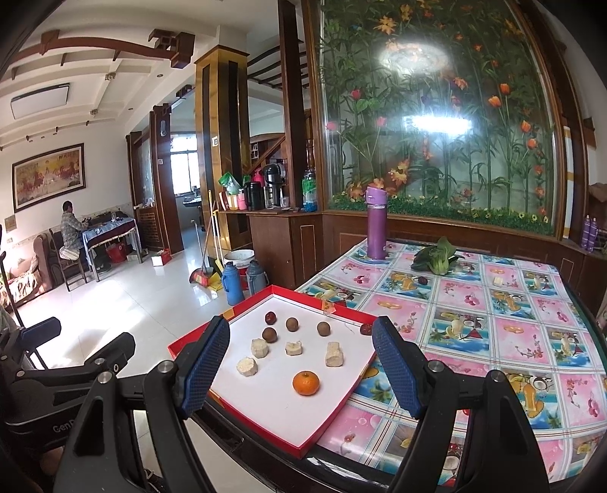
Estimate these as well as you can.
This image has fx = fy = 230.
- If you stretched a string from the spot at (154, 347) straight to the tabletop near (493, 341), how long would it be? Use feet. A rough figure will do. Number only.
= 6
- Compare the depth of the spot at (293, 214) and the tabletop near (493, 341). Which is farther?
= spot at (293, 214)
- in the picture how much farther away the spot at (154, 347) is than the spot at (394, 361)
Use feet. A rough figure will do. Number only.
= 4
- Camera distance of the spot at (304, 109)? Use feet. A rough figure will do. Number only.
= 6
